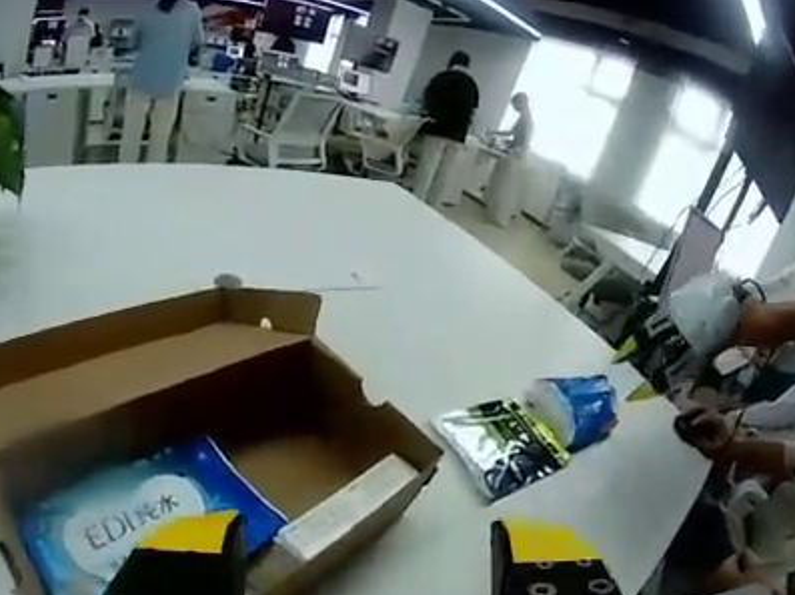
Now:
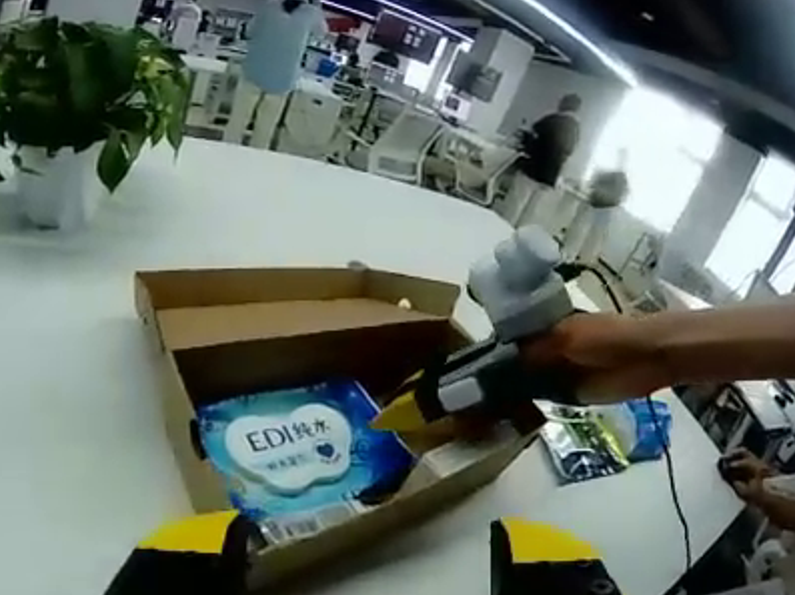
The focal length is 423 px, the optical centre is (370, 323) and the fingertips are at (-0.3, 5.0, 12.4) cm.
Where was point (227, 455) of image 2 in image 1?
[67, 558]
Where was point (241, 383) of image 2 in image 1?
[79, 466]
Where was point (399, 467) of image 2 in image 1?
[268, 537]
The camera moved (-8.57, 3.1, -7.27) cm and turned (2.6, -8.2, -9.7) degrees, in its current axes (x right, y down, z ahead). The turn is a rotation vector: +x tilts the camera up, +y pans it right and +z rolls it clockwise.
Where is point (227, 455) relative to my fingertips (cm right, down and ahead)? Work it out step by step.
In image 1: (67, 558)
Lens distortion: too large to triangulate
Depth by eye ≈ 28.3 cm
Right of the camera ≈ -10.3 cm
Down from the camera ≈ 9.5 cm
Offset = (right, down, depth) - fingertips = (-10.3, 9.5, 28.3) - (-0.3, 5.0, 12.4) = (-10.0, 4.5, 15.9) cm
Between the fingers? no
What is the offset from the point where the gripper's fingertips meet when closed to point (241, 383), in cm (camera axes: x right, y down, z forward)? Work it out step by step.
In image 1: (79, 466)
Lens distortion: too large to triangulate
Depth by eye ≈ 32.5 cm
Right of the camera ≈ -10.3 cm
Down from the camera ≈ 4.8 cm
Offset = (right, down, depth) - fingertips = (-10.3, 4.8, 32.5) - (-0.3, 5.0, 12.4) = (-10.0, -0.2, 20.1) cm
Between the fingers? no
